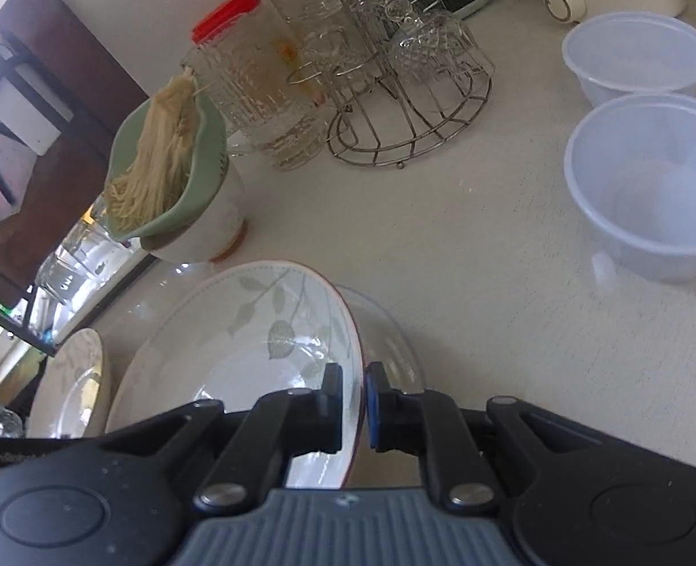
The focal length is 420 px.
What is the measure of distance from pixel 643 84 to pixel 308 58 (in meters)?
0.30

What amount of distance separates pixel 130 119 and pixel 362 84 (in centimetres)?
24.0

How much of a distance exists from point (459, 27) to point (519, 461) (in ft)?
0.97

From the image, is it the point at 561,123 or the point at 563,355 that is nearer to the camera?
the point at 563,355

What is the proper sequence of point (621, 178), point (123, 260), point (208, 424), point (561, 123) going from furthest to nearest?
point (123, 260) → point (561, 123) → point (621, 178) → point (208, 424)

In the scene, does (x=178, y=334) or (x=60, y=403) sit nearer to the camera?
(x=178, y=334)

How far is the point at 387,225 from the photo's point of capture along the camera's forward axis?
0.31m

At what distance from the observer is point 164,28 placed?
0.42 m

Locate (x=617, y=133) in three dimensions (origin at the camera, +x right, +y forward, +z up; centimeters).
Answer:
(15.9, 20.0, 8.7)

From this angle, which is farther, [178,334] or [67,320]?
[67,320]

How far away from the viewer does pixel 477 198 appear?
0.28 metres

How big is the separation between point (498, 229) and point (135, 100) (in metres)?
0.43

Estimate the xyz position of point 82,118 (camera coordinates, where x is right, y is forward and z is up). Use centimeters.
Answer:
(-30.7, 38.8, 18.7)

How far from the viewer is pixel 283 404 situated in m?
0.09

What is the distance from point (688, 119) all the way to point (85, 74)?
571 millimetres

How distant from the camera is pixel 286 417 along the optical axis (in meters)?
0.09

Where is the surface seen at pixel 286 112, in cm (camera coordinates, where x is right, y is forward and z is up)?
(-6.0, 38.6, 16.7)

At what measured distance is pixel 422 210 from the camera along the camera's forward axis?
0.977 ft

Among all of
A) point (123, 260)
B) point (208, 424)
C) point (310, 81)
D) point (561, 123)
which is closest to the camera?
point (208, 424)

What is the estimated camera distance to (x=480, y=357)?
0.22 meters

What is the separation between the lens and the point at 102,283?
1.636 feet

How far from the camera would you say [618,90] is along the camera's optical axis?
0.20 m

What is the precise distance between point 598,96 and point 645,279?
133 mm
